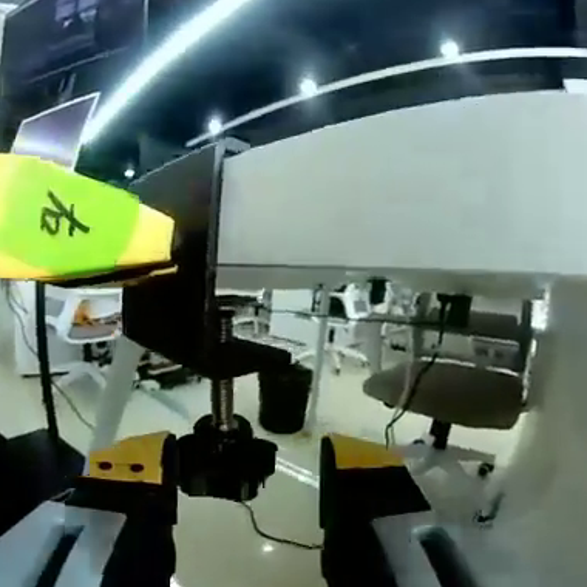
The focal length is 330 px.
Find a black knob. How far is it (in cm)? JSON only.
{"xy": [226, 467], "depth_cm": 8.7}
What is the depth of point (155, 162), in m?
1.974
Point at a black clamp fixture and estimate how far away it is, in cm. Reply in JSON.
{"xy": [184, 295], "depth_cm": 7.4}
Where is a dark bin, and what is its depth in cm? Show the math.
Position in the image: (288, 399)
Edges: (260, 399), (308, 399)
Size in pixels = 308 - 260 = 48 px
True size: about 22.4 cm
Distance = focal length * true size / size in pixels = 330 * 22.4 / 48 = 154.0 cm
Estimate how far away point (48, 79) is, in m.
0.724
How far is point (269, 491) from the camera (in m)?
0.937
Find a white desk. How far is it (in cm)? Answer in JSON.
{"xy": [408, 201], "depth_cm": 4.3}
